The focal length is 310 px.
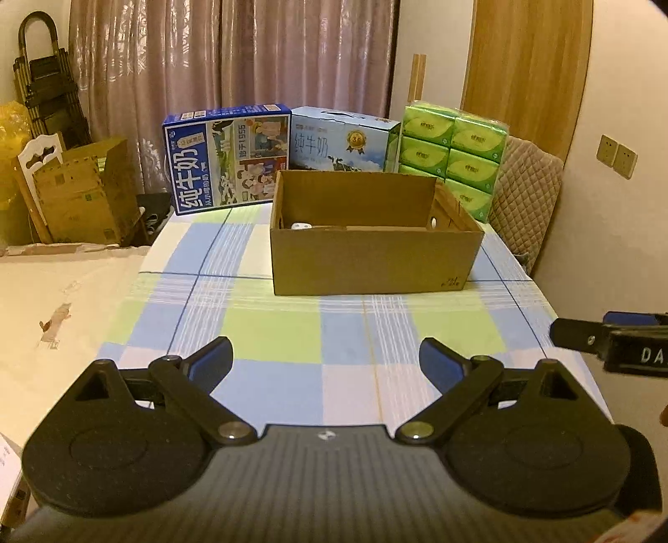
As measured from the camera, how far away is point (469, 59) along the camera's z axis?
0.672 m

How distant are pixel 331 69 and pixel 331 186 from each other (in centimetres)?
110.7

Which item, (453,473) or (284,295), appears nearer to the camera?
(453,473)

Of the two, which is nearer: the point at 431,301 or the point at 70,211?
the point at 431,301

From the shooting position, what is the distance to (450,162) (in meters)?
0.701

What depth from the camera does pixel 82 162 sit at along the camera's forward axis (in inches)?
34.18

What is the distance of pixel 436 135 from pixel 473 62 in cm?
29.3

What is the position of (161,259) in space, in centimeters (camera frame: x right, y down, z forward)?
(-32.2, -1.2, 55.0)

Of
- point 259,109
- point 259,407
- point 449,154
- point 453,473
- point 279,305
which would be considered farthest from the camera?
point 449,154

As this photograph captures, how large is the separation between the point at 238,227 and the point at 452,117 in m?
0.558

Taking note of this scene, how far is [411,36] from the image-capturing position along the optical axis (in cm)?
105.0

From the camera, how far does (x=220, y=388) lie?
35.8 cm

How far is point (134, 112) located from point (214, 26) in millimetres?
665

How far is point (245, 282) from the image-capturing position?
0.521 meters

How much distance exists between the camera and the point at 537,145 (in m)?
0.821

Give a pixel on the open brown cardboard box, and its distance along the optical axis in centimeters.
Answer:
(371, 255), 45.7 centimeters

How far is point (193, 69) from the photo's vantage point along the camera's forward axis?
1290 millimetres

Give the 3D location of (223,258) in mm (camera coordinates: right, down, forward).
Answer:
(-195, -12, 568)
